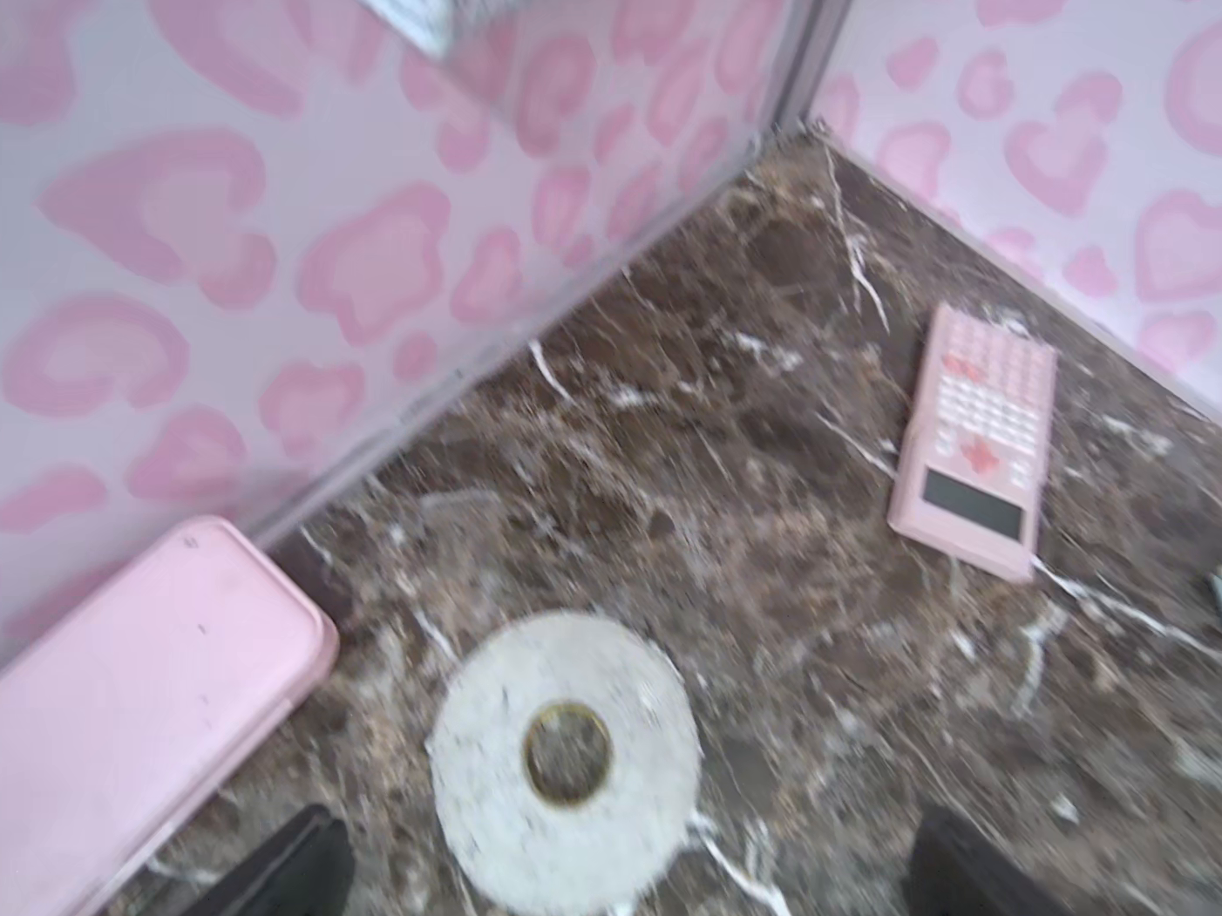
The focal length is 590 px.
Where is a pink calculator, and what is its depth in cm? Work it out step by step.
Position in the image: (977, 434)
Endpoints: (908, 428), (1047, 457)
Apparent span = √((1047 - 908)² + (457 - 428)²) = 142 px
True span ≈ 8.6 cm
Distance = focal length · true span / apparent span = 590 · 8.6 / 142 = 35.7 cm
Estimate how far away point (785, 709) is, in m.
0.29
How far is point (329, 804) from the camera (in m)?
0.26
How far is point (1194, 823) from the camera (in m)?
0.29
